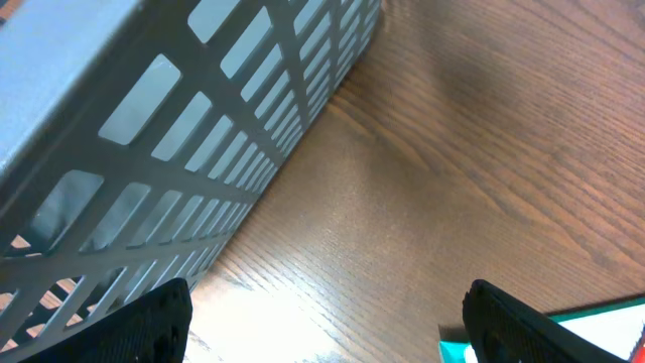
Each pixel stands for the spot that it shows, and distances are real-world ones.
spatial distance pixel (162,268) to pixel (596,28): 43.1 centimetres.
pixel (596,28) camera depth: 31.8 centimetres.
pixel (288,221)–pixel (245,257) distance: 5.3 centimetres.
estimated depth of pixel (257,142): 19.5 centimetres.
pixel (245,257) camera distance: 30.7 centimetres.
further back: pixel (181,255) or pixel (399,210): Pixel (399,210).
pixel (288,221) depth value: 30.9 centimetres.
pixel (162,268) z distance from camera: 18.2 centimetres.
